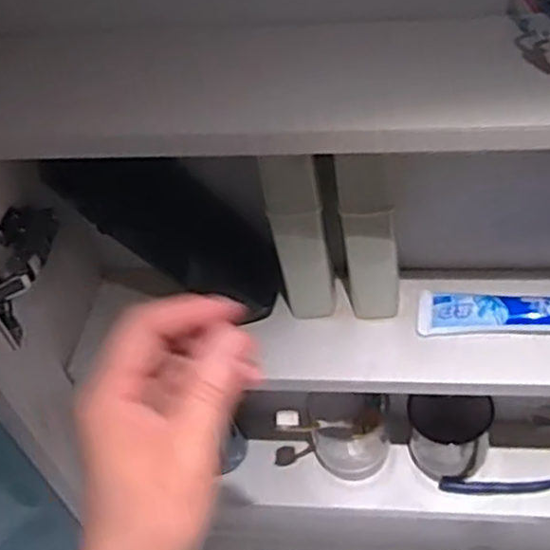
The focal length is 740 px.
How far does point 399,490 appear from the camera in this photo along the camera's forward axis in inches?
28.76

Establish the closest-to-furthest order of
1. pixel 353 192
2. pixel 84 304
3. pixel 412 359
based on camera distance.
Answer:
1. pixel 353 192
2. pixel 412 359
3. pixel 84 304

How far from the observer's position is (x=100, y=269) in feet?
2.274

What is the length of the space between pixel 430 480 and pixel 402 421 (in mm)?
67

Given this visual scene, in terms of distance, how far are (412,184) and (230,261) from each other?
167 mm

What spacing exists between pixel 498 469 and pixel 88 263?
0.451 metres

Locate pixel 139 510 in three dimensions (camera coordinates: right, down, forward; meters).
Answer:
(-0.053, 0.095, 0.301)

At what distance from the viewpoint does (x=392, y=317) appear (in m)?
0.608

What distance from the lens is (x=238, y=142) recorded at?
1.363 ft

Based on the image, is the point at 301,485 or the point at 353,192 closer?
the point at 353,192

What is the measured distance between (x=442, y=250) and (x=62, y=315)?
0.319m

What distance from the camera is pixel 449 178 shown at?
61.3 centimetres

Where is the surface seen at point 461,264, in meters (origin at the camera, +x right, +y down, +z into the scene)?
(0.162, -0.009, 0.629)

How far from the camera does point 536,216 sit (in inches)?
23.33

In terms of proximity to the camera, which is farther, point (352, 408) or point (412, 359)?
point (352, 408)

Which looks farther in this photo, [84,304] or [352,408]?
[352,408]

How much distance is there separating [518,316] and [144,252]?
0.970ft

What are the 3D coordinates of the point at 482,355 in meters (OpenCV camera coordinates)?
(0.164, 0.063, 0.571)

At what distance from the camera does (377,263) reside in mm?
566

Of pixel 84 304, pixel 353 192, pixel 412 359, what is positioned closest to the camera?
pixel 353 192

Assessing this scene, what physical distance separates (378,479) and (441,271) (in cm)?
23.7

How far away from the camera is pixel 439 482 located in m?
0.728

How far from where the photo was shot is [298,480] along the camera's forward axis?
2.500 feet
